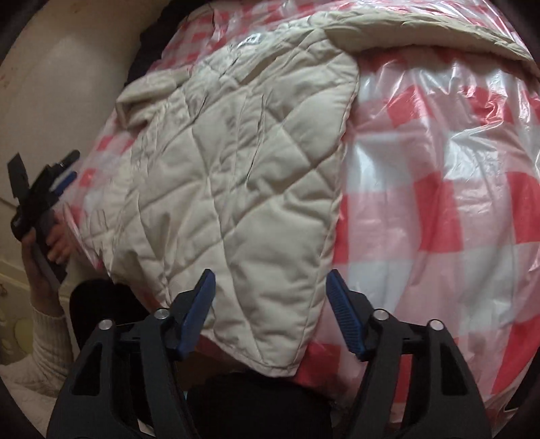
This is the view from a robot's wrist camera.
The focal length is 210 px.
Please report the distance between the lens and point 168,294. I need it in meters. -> 0.21 meters
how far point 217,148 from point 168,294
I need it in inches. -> 8 inches
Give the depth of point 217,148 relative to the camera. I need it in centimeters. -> 26 centimeters
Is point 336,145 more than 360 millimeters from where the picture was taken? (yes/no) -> No
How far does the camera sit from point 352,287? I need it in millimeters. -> 158 millimeters
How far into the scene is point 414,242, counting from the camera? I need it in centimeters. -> 14 centimeters
